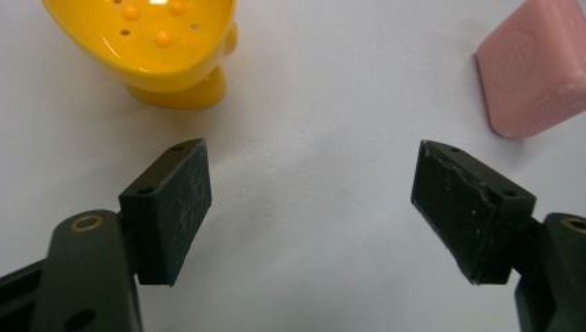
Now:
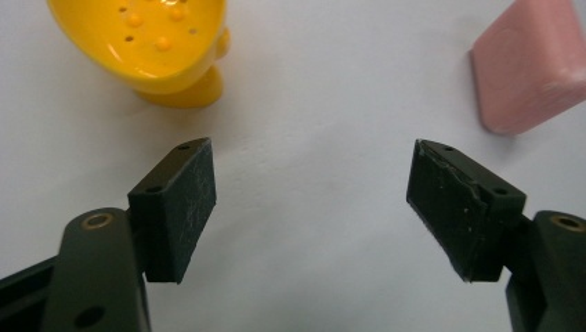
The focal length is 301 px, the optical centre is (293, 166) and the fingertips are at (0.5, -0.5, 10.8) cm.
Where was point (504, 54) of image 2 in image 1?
[514, 57]
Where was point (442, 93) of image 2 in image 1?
[450, 96]
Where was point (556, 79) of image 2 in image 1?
[571, 82]
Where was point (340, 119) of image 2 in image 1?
[348, 122]
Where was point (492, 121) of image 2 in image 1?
[501, 124]
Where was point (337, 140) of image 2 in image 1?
[346, 144]
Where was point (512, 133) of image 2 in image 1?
[522, 137]
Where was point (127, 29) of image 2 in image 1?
[123, 22]
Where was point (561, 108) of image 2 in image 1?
[576, 111]
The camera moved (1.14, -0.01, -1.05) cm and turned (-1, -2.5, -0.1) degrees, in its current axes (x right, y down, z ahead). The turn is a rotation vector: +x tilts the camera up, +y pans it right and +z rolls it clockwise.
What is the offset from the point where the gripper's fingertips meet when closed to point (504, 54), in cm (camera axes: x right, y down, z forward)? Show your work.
Match in image 1: (514, 57)
Lens distortion: small
Without the rotation = (514, 57) rotated by (1, 2.5, 0.1) degrees = (537, 48)
Disparity in x = 537 − 504 = 33 px
Pixels from centre = 537 − 293 = 244 px
Depth = (focal length × move right − pixels from centre × move ahead) ÷ disparity = (301 × 1.14 − 244 × (-1.05)) ÷ 33 = (343.14 − (-256.2)) ÷ 33 = 599.34 ÷ 33 = 18.2 cm
Right of the camera = (x − centre x) × depth ÷ focal length = (504 − 293) × 18.2 ÷ 301 = 12.8 cm
Down from the camera = (y − centre y) × depth ÷ focal length = (54 − 166) × 18.2 ÷ 301 = -6.8 cm
Offset = (right, down, depth) − fingertips = (12.8, -6.8, 18.2) − (0.5, -0.5, 10.8) = (12.3, -6.3, 7.4) cm
Between the fingers? no
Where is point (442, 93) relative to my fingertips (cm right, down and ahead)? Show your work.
Match in image 1: (450, 96)
Lens distortion: small
Without the rotation = (450, 96) rotated by (1, 2.5, 0.1) degrees = (468, 89)
Disparity in x = 468 − 442 = 26 px
Pixels from centre = 468 − 293 = 175 px
Depth = (focal length × move right − pixels from centre × move ahead) ÷ disparity = (301 × 1.14 − 175 × (-1.05)) ÷ 26 = (343.14 − (-183.75)) ÷ 26 = 526.89 ÷ 26 = 20.3 cm
Right of the camera ≈ 10.2 cm
Down from the camera ≈ -5.0 cm
Offset = (right, down, depth) − fingertips = (10.2, -5.0, 20.3) − (0.5, -0.5, 10.8) = (9.7, -4.5, 9.5) cm
Between the fingers? no
